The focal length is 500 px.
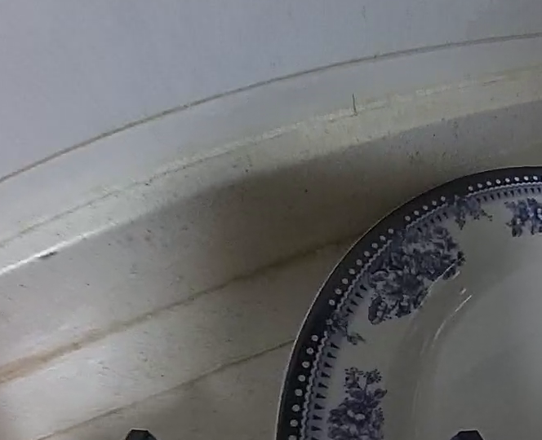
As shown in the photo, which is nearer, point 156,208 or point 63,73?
point 63,73

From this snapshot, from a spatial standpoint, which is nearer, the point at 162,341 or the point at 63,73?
the point at 63,73

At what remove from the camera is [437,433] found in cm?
12.7

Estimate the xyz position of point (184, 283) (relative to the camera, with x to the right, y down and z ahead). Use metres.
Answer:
(-0.028, 0.020, 0.162)

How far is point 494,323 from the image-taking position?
15.0 centimetres

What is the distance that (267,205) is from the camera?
156 mm

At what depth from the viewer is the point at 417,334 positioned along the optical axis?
0.468 feet

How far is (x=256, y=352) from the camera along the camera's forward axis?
0.153 meters

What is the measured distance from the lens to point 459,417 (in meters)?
0.130

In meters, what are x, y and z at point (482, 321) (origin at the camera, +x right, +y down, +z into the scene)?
(0.069, 0.031, 0.150)

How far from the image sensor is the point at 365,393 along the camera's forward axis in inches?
5.06

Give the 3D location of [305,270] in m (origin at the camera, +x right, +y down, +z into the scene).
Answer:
(0.012, 0.017, 0.172)

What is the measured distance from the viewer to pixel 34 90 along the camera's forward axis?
0.116 m

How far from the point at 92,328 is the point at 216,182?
0.065 meters

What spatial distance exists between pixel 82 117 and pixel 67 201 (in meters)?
0.025

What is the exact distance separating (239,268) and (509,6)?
0.438 feet

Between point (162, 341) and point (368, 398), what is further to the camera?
point (162, 341)

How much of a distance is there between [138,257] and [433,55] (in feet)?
0.380

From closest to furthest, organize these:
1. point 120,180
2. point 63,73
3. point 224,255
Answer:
1. point 63,73
2. point 120,180
3. point 224,255

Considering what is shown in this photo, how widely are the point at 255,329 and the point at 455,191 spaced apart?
0.284 ft

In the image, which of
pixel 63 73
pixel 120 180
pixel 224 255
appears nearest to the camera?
pixel 63 73

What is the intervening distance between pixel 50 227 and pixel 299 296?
8.3 cm

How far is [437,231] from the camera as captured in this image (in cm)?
16.4
